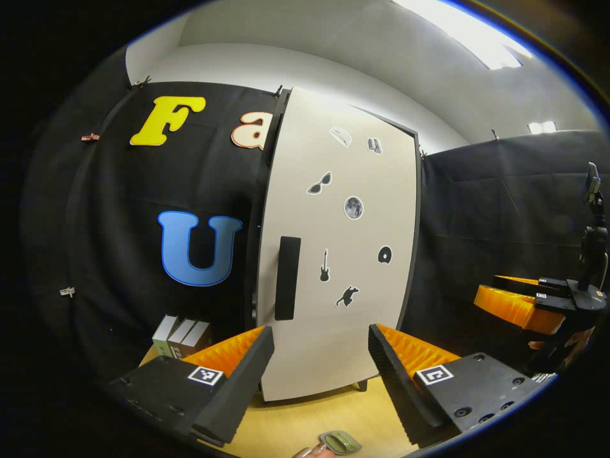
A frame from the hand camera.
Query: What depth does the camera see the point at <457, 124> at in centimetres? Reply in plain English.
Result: Its depth is about 173.4 cm.
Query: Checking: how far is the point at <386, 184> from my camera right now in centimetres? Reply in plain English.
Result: Close to 41.6 cm.
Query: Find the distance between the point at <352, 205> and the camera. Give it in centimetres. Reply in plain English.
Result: Roughly 38.1 cm.
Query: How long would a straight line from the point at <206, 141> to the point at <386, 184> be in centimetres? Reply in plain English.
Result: About 70.9 cm, straight-line.
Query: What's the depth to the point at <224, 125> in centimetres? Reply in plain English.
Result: 71.9 cm or so.
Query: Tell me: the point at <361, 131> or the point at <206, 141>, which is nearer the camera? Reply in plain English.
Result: The point at <361, 131> is nearer.
